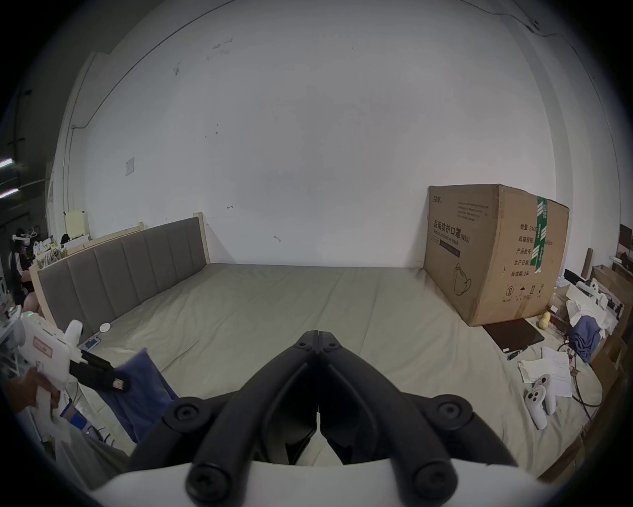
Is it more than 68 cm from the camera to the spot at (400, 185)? yes
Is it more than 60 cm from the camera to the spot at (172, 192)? yes
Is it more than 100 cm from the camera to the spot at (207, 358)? no
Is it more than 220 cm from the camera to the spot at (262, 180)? no
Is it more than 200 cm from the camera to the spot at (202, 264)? no
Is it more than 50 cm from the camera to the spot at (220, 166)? yes
